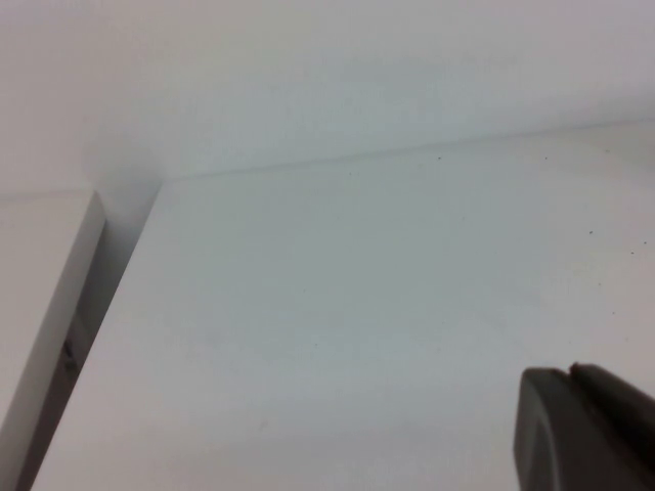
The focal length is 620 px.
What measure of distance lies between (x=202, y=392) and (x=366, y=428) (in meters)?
0.098

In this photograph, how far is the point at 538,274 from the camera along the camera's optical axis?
409 millimetres

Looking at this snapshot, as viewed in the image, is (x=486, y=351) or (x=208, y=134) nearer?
(x=486, y=351)

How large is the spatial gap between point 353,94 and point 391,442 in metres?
0.329

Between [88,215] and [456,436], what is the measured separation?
0.391 meters

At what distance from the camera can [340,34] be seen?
0.514m

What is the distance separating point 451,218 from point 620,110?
224mm

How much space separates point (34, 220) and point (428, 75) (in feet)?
1.199

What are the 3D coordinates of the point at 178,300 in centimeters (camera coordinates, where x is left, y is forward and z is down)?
(10.4, 43.0, 3.4)

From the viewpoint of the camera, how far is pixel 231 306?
417mm

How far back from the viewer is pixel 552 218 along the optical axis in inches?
18.16

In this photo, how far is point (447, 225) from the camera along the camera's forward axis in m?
0.469

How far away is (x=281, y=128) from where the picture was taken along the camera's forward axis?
55.8cm

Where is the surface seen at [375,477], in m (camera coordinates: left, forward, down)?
(-0.022, 0.298, 0.108)

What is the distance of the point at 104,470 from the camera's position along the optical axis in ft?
1.042

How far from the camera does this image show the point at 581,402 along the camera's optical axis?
9.6 centimetres

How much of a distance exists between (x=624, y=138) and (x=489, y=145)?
11.5 centimetres

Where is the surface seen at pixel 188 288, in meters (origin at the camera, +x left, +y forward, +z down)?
(0.099, 0.438, 0.026)

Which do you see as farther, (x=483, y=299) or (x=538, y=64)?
(x=538, y=64)

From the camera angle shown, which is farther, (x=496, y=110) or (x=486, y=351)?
(x=496, y=110)

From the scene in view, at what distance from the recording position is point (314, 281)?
429 mm
